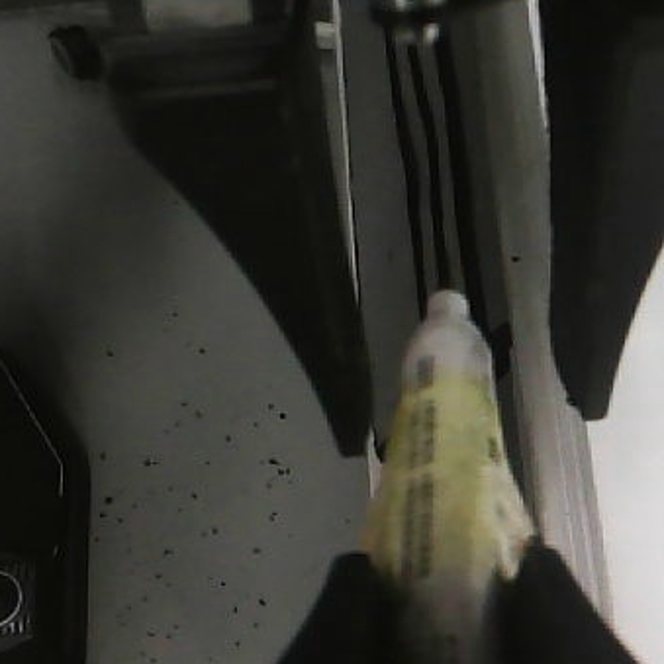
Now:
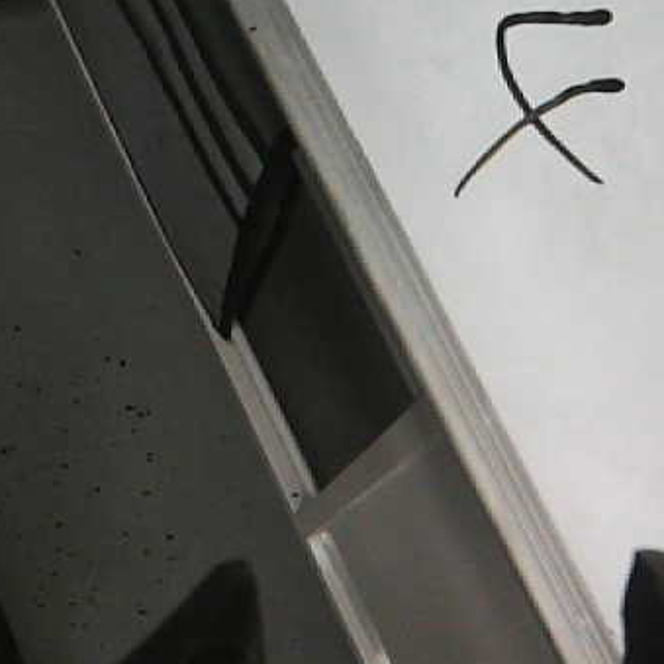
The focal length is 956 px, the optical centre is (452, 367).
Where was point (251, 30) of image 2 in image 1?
[512, 259]
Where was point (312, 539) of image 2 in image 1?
out of view
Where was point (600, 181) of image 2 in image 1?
out of view
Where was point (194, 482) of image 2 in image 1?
[304, 556]
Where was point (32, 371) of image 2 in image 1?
[199, 395]
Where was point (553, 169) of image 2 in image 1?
out of view
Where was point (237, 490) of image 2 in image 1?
hidden
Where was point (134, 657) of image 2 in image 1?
on the gripper
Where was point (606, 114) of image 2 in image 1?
out of view
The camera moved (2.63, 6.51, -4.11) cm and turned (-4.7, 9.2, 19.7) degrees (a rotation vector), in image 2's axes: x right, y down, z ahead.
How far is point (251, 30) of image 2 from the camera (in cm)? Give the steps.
Same point in image 1: (512, 259)
Lens distortion: small
With the camera's turn undone = (512, 259) rotated by (4.7, -9.2, -19.7) degrees = (306, 191)
Shift in y = 191 - 30 = 161 px
Pixels from centre = 191 - 367 = -176 px
Depth = (focal length · move down - pixels from centre · move ahead) / shift = (956 · 6.51 - (-176) · (-4.11)) / 161 = (6223.56 - 723.36) / 161 = 5500.2 / 161 = 34.2 cm
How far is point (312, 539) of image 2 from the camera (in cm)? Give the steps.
Same point in image 1: out of view, so can't triangulate
Estimated depth ≈ 70.1 cm
